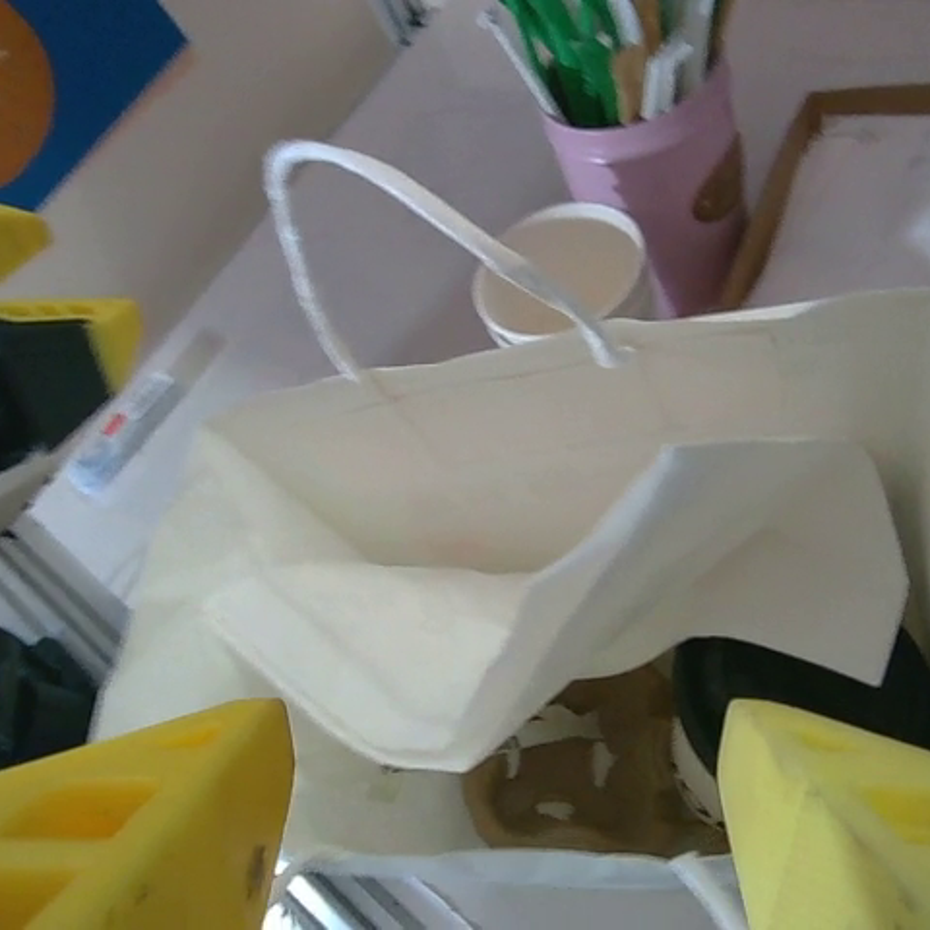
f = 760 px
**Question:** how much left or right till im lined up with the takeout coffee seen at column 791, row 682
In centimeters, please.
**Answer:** 9.2 centimetres right

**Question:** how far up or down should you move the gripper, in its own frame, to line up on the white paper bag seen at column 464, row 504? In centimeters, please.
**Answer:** 5.2 centimetres down

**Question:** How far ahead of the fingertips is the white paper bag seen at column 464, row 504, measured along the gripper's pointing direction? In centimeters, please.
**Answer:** ~14.8 centimetres

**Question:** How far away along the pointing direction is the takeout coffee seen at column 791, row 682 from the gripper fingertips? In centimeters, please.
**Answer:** ~11.8 centimetres

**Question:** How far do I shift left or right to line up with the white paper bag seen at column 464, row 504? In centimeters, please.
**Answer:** 1.3 centimetres left

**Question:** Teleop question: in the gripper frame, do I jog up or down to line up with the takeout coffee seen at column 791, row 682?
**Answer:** down

